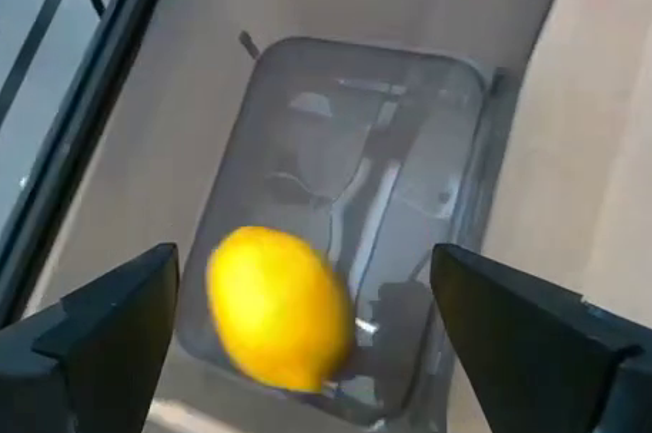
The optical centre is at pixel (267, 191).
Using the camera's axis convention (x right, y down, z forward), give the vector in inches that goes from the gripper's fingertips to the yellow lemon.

(-0.3, 0.8, 1.7)

